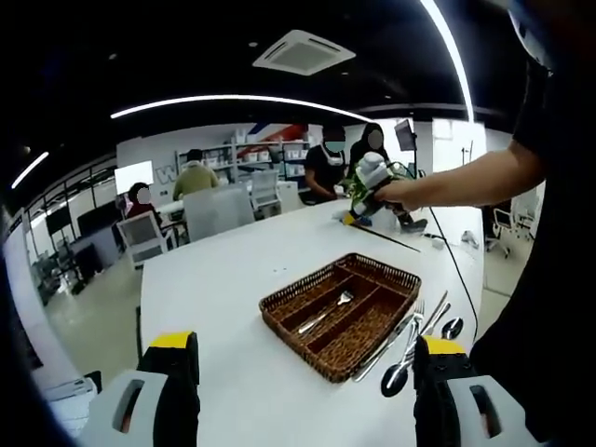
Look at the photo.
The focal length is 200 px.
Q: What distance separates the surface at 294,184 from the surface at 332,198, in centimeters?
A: Roughly 171 cm.
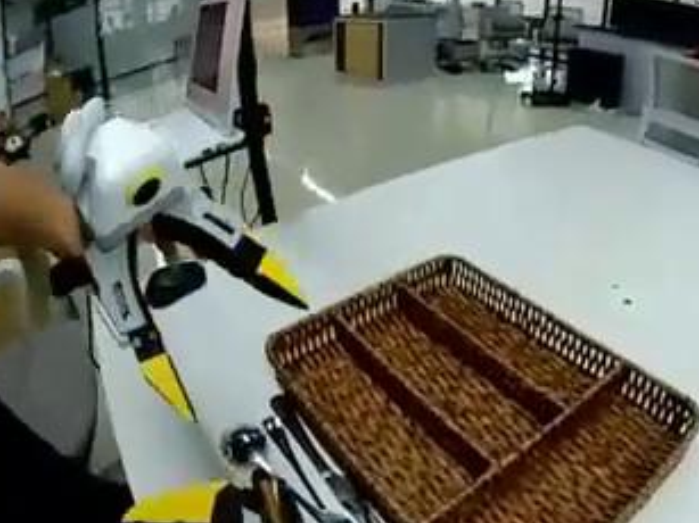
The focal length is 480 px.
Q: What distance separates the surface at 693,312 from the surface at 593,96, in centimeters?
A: Roughly 459 cm.
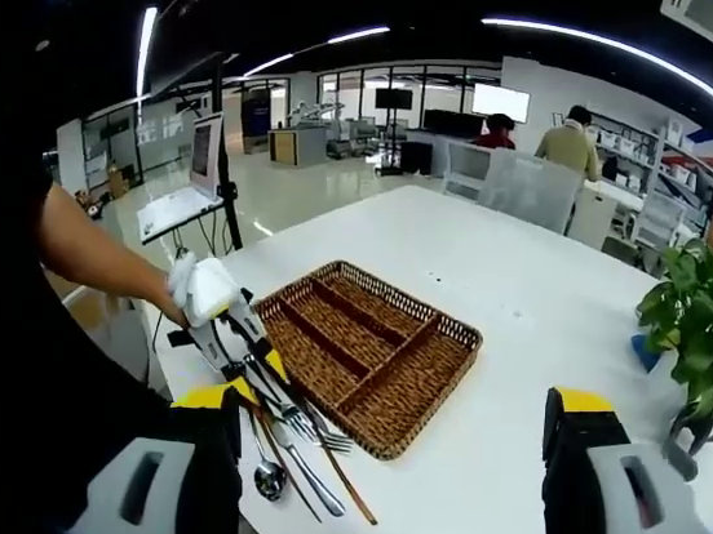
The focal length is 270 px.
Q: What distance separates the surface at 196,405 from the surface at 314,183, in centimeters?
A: Roughly 442 cm.
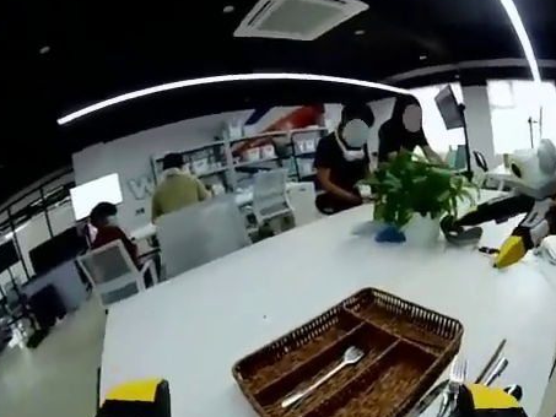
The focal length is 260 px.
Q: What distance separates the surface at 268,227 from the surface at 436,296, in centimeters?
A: Roughly 299 cm.
